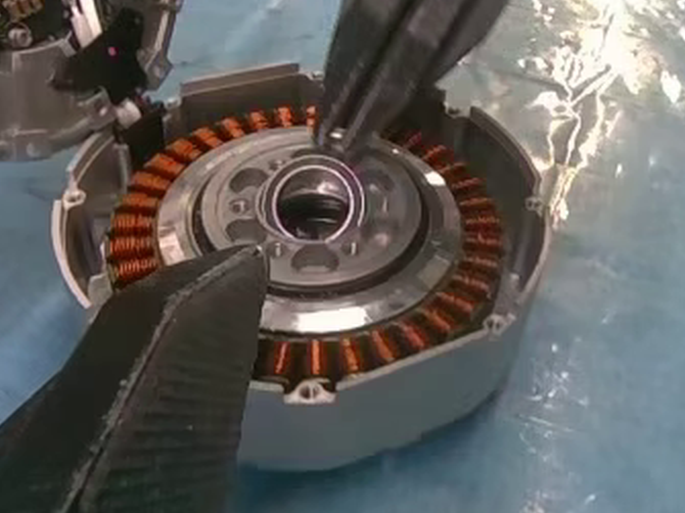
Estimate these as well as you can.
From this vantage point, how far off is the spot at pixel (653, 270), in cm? 18.6 cm.
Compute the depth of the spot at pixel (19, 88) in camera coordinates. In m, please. 0.140 m.
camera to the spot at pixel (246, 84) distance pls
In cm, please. 17.2 cm.
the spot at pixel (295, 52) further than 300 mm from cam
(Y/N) N.
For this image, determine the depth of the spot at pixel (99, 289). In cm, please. 14.0 cm.
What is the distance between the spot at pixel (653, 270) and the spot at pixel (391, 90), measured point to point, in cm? 8.3 cm.
